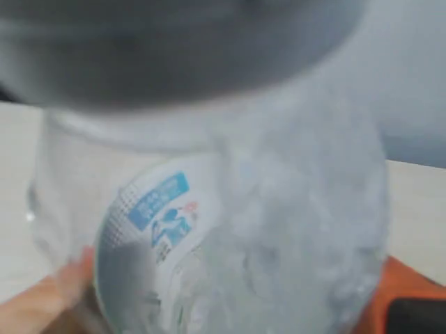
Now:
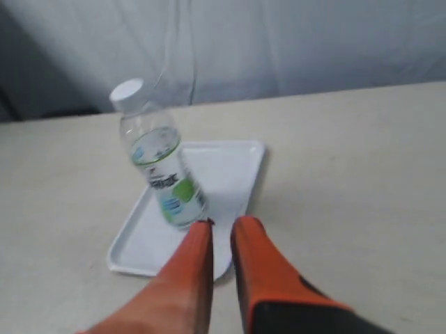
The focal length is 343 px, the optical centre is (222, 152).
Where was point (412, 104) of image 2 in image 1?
[408, 186]
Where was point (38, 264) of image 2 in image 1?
out of view
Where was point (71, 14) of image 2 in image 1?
out of view
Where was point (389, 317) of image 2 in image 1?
out of view
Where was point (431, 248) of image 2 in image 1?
out of view
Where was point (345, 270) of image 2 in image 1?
out of view
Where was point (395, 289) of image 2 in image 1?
out of view
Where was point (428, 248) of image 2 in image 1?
out of view
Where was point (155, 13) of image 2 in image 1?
out of view
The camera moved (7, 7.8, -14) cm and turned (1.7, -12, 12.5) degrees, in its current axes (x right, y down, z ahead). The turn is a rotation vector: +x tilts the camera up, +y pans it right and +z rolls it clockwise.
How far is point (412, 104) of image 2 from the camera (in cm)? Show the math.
In image 1: (408, 186)
Lens distortion: small
With the camera's turn undone = (408, 186) rotated by (-1.7, 12, -12.5) degrees = (519, 146)
Disparity in x = 519 - 412 = 107 px
Pixels from centre = 519 - 222 = 297 px
Depth = (focal length * move right - pixels from centre * move ahead) / disparity = (343 * 7 - 297 * (-14)) / 107 = (2401 - (-4158)) / 107 = 6559 / 107 = 61.3 cm
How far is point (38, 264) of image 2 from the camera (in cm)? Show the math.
In image 1: out of view, so can't triangulate
Estimated depth ≈ 55.4 cm
